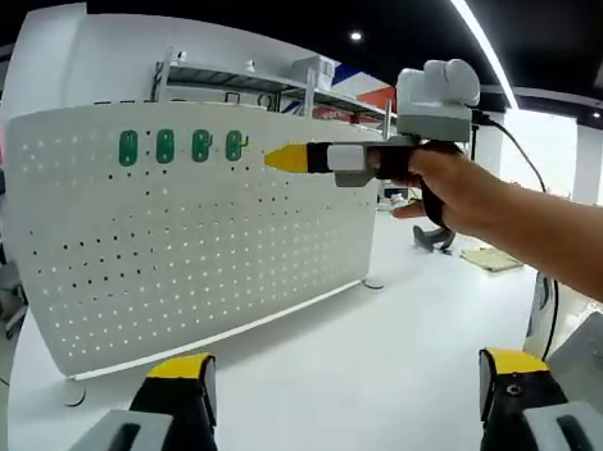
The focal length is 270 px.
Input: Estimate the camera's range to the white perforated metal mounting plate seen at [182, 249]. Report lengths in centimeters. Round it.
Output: Around 37 centimetres.
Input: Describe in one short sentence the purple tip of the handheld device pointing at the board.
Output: The tip of the handheld device is yellow, not purple.
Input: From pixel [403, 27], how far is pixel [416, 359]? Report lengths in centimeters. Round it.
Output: Around 384 centimetres.
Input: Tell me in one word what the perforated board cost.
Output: Unknown
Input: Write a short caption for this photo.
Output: Handheld gripper beside a pegboard
